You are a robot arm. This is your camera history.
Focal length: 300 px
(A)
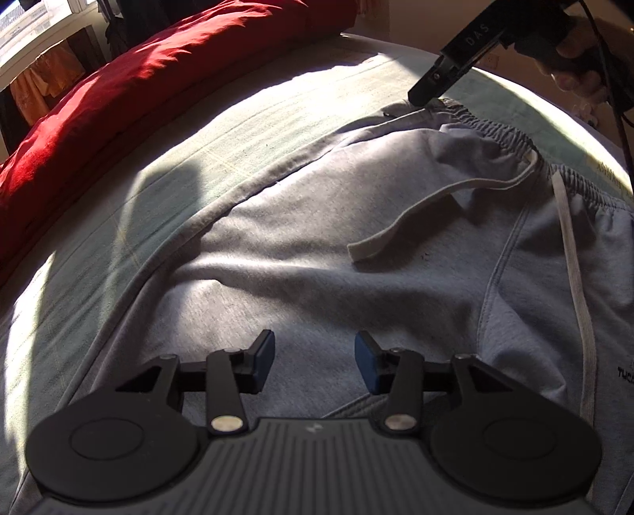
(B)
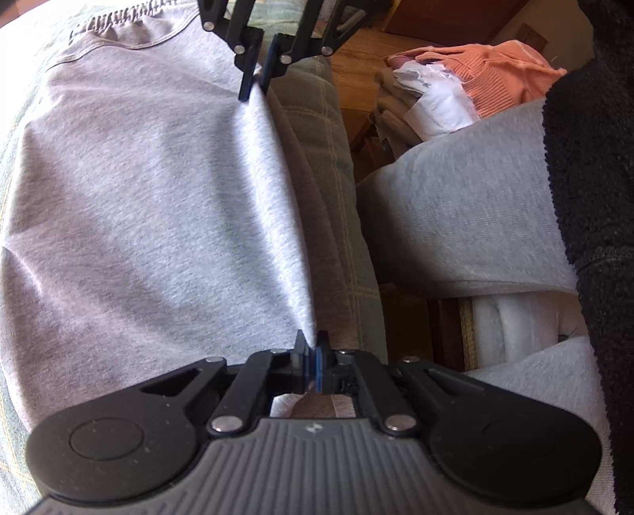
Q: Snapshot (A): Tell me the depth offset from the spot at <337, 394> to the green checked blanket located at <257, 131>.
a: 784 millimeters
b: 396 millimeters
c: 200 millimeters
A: c
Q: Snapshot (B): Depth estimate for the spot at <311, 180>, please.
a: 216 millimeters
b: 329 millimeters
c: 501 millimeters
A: a
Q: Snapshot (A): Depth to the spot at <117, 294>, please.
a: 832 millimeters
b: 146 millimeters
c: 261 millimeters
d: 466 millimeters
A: c
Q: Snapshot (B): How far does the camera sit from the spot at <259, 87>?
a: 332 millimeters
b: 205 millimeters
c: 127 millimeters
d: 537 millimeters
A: b
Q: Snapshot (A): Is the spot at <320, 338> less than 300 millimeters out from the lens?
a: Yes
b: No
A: a
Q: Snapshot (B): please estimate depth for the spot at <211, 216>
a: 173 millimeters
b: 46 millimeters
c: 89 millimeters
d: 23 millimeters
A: a
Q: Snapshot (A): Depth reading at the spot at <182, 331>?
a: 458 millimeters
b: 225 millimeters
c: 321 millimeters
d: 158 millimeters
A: b
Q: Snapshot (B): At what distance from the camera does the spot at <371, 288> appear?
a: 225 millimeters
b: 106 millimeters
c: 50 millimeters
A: a
